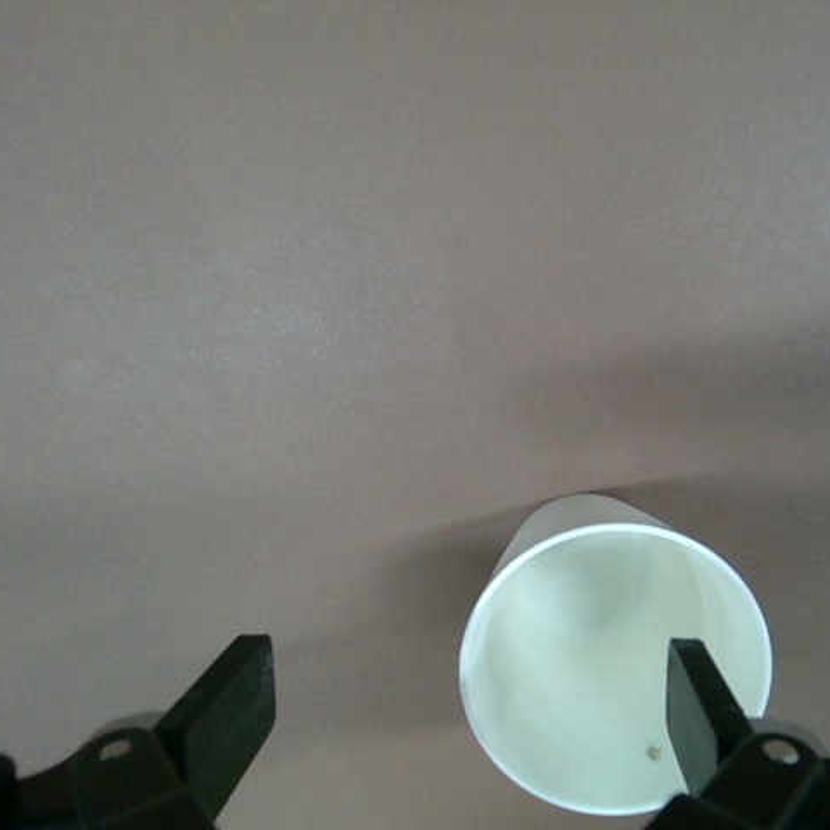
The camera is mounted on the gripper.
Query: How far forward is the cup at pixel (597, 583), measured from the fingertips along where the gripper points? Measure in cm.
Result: To be level with the cup at pixel (597, 583), the gripper must still advance 8.0 cm.
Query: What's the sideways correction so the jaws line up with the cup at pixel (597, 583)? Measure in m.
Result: The horizontal offset in the image from the tool tip to the cup at pixel (597, 583) is 0.041 m right.
